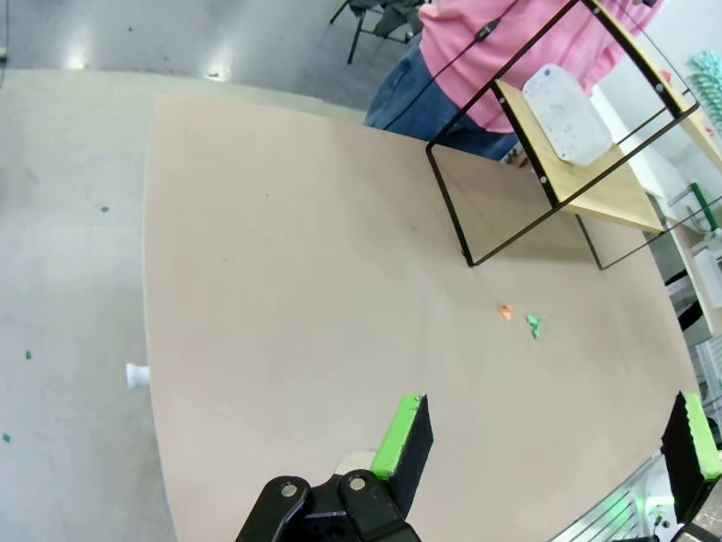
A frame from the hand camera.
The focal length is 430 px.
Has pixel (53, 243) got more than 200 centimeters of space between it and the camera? No.
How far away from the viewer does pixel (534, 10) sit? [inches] Estimated at 25.3 inches.
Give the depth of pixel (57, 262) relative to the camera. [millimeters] 1076 millimeters, roughly.
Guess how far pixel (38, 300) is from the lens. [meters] Approximately 0.987 meters.
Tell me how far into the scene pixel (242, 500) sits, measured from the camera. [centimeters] Somewhere near 32.1 centimeters.
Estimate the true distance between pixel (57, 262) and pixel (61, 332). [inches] Close to 8.8 inches.
